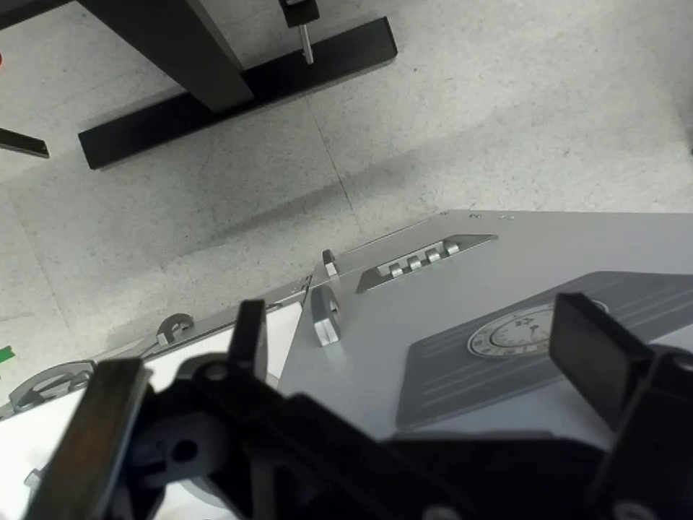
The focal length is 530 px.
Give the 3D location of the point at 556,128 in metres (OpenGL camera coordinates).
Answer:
(0.389, 0.245, -1.009)

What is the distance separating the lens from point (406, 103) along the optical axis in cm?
100.2

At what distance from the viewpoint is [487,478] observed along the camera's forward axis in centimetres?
8.8

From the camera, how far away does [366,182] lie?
1.01m

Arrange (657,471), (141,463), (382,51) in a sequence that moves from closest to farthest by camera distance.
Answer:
(657,471) → (141,463) → (382,51)

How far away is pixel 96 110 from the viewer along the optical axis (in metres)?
0.99

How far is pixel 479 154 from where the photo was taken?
1.01 meters

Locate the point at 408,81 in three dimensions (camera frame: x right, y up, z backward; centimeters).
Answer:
(11.6, 33.3, -99.9)

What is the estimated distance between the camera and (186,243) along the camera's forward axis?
101.2cm

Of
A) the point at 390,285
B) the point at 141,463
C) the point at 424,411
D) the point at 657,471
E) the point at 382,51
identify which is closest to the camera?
the point at 657,471

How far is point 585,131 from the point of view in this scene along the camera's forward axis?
1.01 meters

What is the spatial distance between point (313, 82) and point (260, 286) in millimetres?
395

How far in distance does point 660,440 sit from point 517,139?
39.03 inches

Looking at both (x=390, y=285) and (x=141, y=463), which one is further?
(x=390, y=285)

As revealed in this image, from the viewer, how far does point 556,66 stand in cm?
100.1

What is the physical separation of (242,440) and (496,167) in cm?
98.5

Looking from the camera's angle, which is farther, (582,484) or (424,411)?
(424,411)

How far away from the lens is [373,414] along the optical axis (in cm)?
21.6

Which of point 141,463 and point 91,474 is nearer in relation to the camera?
point 91,474

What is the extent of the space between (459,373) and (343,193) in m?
0.81

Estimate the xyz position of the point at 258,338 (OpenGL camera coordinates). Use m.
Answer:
(-0.022, -0.019, -0.130)

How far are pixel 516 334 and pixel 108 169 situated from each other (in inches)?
37.39

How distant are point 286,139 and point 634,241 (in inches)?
30.82
